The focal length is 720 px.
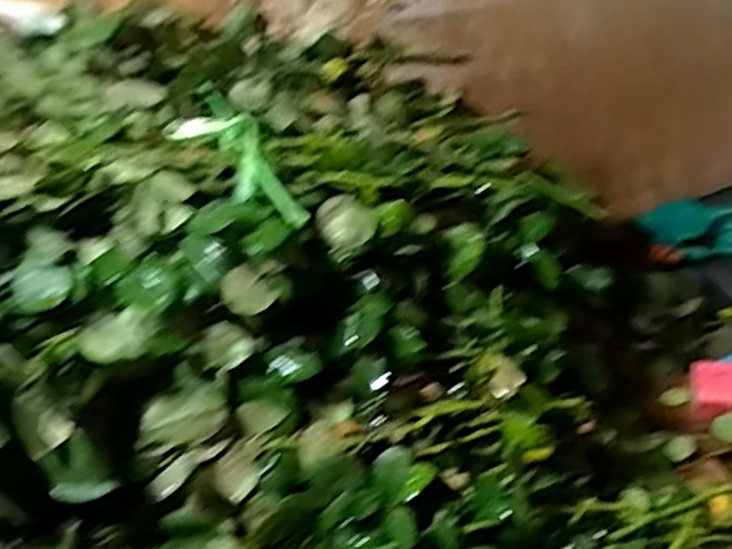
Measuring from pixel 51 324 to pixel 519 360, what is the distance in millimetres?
452

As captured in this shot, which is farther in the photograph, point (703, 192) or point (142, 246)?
point (703, 192)

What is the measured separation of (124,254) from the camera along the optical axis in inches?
26.26

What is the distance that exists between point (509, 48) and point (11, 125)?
62.5cm

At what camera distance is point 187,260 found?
0.67m

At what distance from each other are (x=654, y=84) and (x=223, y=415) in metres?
0.84

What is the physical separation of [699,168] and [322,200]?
30.83 inches

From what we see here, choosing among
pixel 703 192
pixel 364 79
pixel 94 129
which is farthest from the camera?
pixel 703 192

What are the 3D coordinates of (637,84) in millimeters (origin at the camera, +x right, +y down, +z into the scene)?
(426, -299, 1086)

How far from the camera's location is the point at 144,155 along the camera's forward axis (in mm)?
732

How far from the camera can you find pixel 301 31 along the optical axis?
95.1cm

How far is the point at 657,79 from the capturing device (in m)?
1.09

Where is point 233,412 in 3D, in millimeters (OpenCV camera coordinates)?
(-118, 125, 677)

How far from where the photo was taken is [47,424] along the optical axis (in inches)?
23.69

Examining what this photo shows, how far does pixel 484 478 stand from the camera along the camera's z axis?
0.71 metres

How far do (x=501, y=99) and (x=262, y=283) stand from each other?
54.8 centimetres

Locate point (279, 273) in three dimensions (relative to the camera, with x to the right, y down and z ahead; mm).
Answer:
(-76, -1, 663)

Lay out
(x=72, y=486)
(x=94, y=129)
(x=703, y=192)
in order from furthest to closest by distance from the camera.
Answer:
(x=703, y=192), (x=94, y=129), (x=72, y=486)

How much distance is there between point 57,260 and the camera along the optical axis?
0.67 metres

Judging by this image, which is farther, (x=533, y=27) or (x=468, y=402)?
(x=533, y=27)

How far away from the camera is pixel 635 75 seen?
107.5 centimetres

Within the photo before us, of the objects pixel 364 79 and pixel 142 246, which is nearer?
pixel 142 246

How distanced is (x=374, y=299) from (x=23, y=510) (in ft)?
1.11
